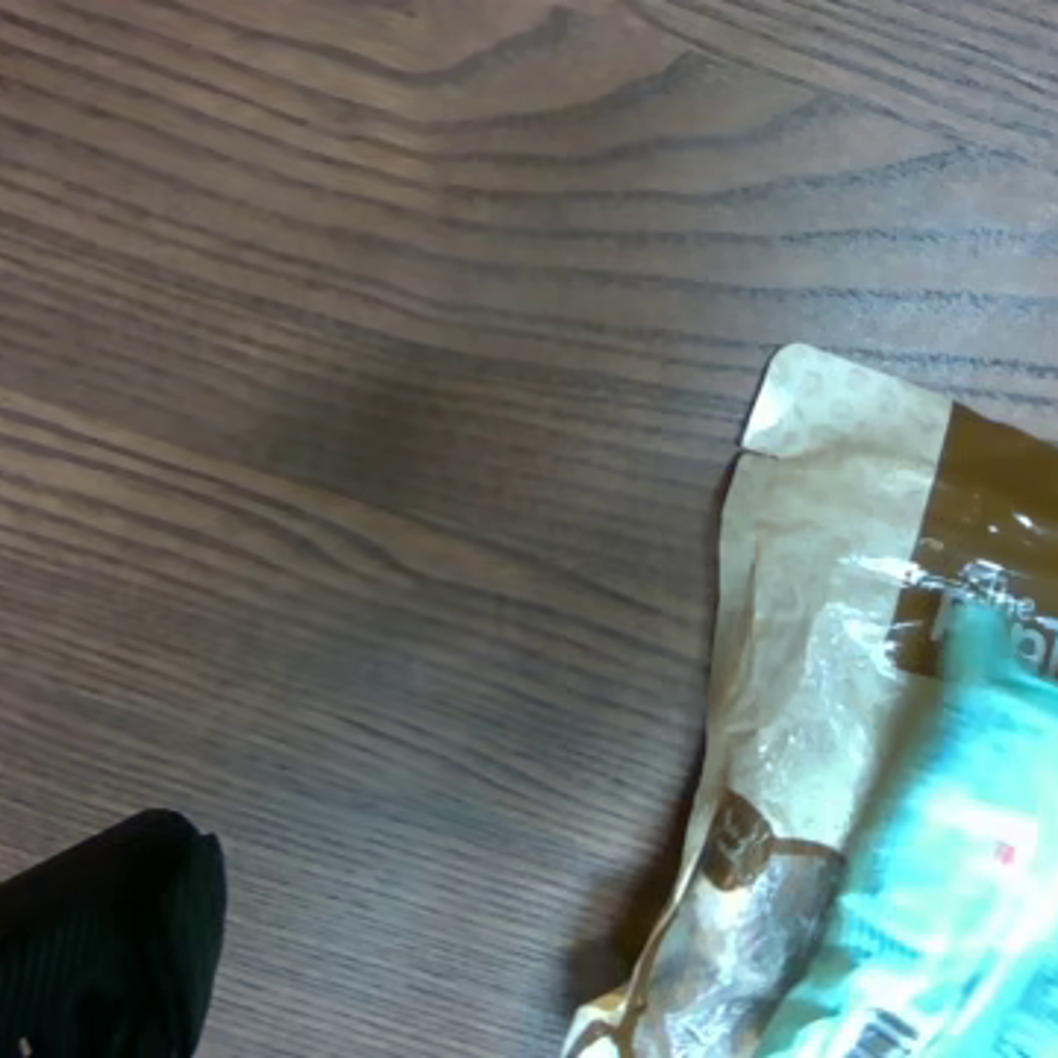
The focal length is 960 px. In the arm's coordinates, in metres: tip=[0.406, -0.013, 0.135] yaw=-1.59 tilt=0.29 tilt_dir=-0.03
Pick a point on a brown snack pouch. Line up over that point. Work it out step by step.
Brown snack pouch: at (906, 512)
Going straight down, the gripper lands at: (660, 572)
Gap right in the image ≈ 0.055 m
Gap up in the image ≈ 0.018 m
Image right, in the arm's axes = (cos(yaw), sin(yaw)) = (cos(-1.59), sin(-1.59)) = (-0.019, -1.000)
Image up, in the arm's axes = (-sin(yaw), cos(yaw)) = (1.000, -0.019)
Move = gap right × image right + gap up × image up = 0.055 × (-0.019, -1.000) + 0.018 × (1.000, -0.019) = (0.017, -0.055) m
Goal = tip + move = (0.406, -0.013) + (0.017, -0.055) = (0.423, -0.068) m
Distance to move = √(0.017² + (-0.055)²) = 0.058 m
Lined up before moving (within 0.02 m)? 0.058 ≥ 0.02, so no
